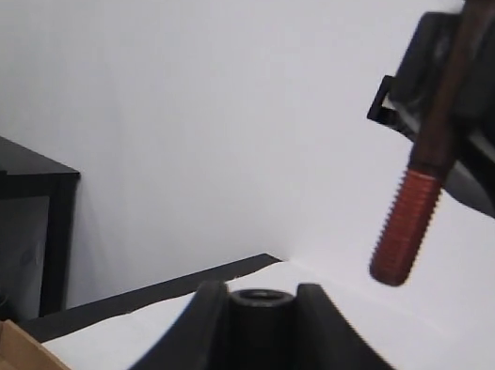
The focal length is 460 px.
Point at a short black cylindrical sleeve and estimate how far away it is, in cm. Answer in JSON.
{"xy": [257, 363], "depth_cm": 10.2}
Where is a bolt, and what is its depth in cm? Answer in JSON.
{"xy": [420, 166], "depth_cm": 10.5}
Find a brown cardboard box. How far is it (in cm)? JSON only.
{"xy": [20, 347], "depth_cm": 50.8}
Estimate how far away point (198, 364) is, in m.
0.078
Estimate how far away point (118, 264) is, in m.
1.346
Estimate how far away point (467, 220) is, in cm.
73.3
